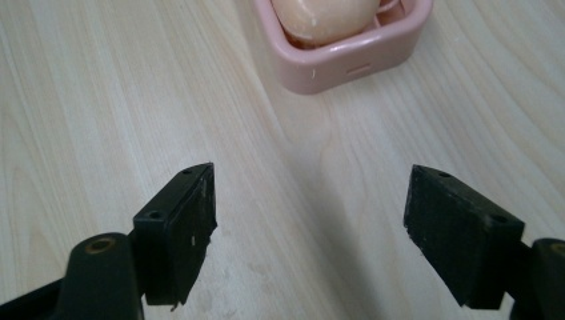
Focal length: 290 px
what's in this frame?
A wrist-camera view of a pale wood-grain surface, with a pink container holding a smooth peach-coloured object at the top and black gripper fingers on either side.
Say the depth of the surface at (x=368, y=234). Answer in centimetres. No need to be exact.
15 centimeters
From the camera, how far is the soap at (x=323, y=18)? Answer in centimetres. No need to be exact.
14 centimeters
The dish at (x=347, y=50) — depth? Answer in centimetres. No need to be exact.
14 centimeters
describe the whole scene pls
Two black gripper fingers reach in from the lower left and lower right over a light wood-grain surface. At the top edge, partly cut off, is a pink rounded container with a smooth, pale peach item inside. The surface between the fingers is empty apart from a soft shadow.
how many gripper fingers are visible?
two
